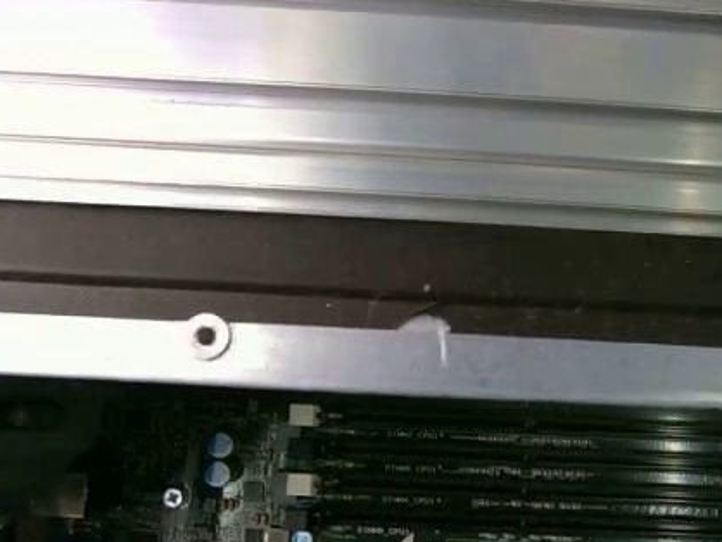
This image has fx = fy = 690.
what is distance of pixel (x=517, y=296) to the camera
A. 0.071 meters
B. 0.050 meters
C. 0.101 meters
A
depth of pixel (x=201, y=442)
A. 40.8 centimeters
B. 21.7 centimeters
B
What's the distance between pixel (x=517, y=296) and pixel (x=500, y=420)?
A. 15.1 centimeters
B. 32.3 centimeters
A
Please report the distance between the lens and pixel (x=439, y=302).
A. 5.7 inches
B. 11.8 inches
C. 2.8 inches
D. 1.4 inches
C
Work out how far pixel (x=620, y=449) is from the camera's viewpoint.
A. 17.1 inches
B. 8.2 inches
B
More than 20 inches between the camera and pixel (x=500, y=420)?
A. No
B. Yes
A
